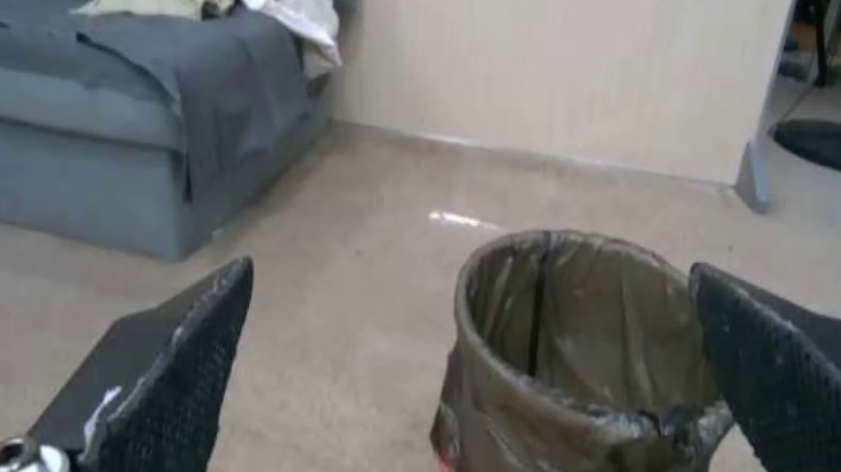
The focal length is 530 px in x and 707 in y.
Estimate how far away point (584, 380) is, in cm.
58.9
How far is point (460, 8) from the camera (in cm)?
142.4
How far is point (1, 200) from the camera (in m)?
0.995
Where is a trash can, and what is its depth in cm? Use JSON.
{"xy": [574, 425], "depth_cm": 35.5}
